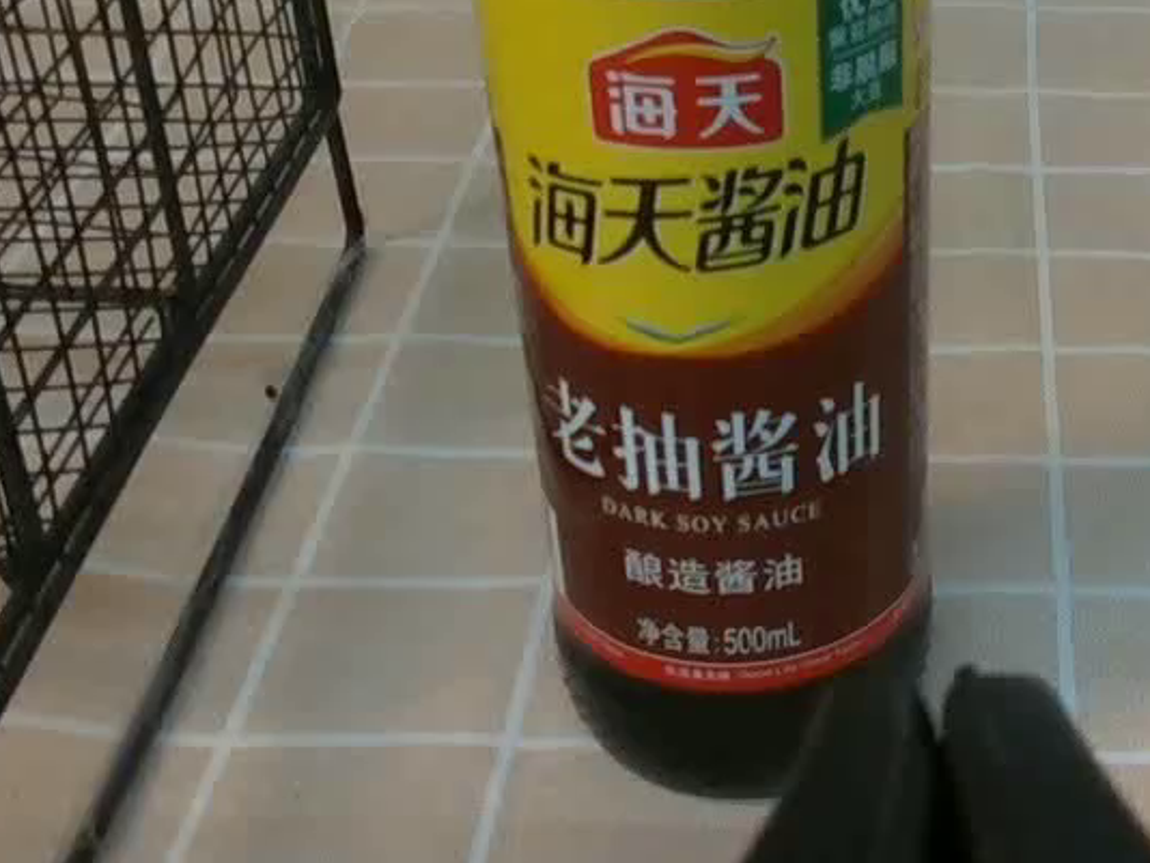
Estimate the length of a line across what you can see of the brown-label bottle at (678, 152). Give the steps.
Physical size ~ 6.1 cm
Edges: (498, 152), (929, 152)
Size in pixels = 929 - 498 = 431 px
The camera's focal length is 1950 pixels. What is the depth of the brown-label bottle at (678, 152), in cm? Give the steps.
Depth = focal length * physical size / size in pixels = 1950 * 6.1 / 431 = 27.6 cm
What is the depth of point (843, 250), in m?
0.275
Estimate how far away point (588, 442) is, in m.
0.294
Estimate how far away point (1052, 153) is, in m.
0.522
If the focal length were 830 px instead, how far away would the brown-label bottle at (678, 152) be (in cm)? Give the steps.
Depth = focal length * physical size / size in pixels = 830 * 6.1 / 431 = 11.7 cm
